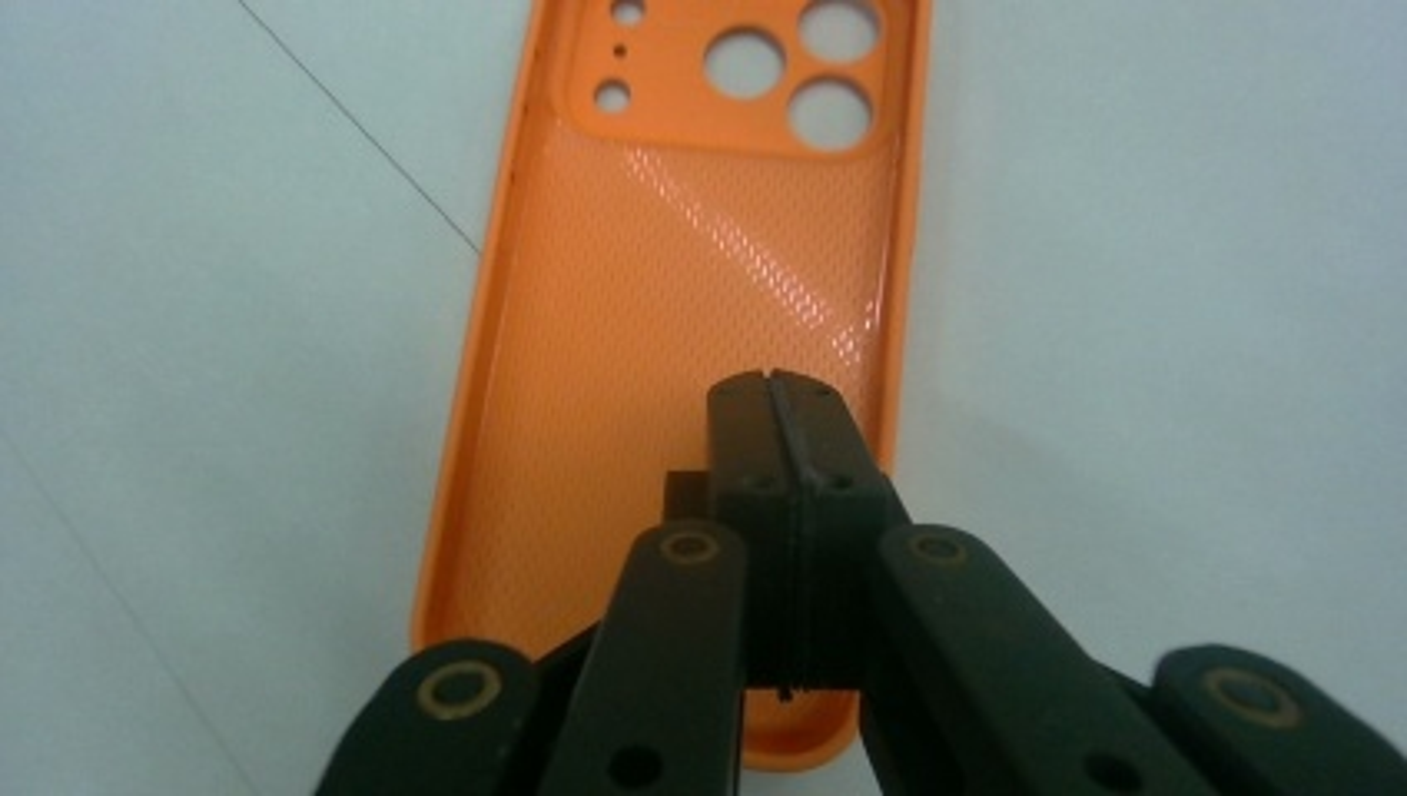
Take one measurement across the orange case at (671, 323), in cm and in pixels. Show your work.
Physical size: about 7.8 cm
Edge pixels: (476, 305), (902, 345)
Size in the image = sqrt((902 - 476)^2 + (345 - 305)^2) = 428 px
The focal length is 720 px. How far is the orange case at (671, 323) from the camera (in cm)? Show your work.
Distance = focal length * physical size / size in the image = 720 * 7.8 / 428 = 13.1 cm
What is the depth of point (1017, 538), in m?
0.122
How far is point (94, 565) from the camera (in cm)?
13.2
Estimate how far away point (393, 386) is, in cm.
13.5
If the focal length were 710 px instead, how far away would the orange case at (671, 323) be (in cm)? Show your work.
Distance = focal length * physical size / size in the image = 710 * 7.8 / 428 = 12.9 cm
